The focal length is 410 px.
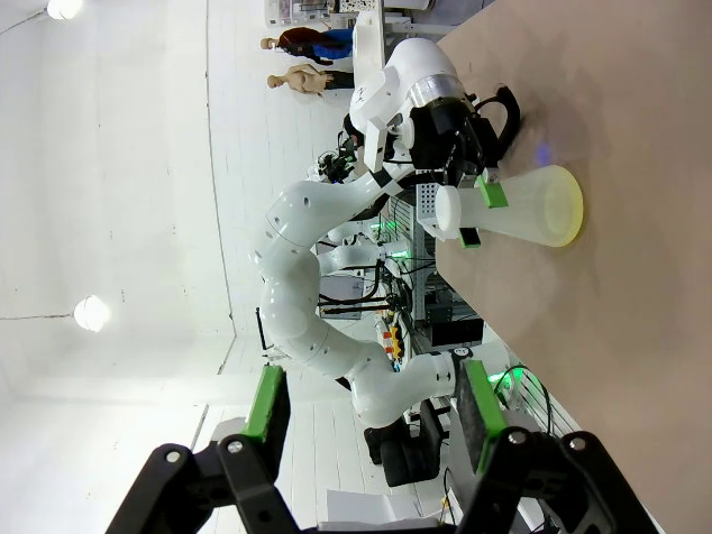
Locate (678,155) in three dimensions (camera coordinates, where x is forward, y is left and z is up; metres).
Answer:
(0.270, -0.287, 0.100)

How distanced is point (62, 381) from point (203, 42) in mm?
4408

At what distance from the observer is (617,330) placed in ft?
1.248

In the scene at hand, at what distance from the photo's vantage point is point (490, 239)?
0.721 m

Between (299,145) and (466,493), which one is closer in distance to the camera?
(466,493)

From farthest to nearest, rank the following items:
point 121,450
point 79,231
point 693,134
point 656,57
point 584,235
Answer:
1. point 79,231
2. point 121,450
3. point 584,235
4. point 656,57
5. point 693,134

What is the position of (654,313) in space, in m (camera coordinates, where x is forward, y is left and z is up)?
(0.322, -0.293, -0.045)

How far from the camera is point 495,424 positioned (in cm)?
10.2

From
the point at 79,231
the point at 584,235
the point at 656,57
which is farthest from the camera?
the point at 79,231

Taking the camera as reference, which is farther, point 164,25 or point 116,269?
point 116,269

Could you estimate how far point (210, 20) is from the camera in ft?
12.604

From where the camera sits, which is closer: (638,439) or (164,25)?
(638,439)

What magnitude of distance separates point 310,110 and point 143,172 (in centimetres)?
208.7

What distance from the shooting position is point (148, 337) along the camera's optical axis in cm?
484.4

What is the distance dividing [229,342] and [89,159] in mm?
2953

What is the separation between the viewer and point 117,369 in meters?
4.363

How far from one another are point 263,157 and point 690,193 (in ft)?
14.849

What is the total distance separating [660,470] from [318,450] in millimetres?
3437

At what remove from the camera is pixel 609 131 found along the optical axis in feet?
1.194

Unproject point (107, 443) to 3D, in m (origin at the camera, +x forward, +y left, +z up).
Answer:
(3.252, 2.487, -1.757)

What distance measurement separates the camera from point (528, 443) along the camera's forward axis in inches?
3.66

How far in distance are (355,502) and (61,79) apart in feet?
17.680

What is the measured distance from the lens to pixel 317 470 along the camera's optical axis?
3.134 m
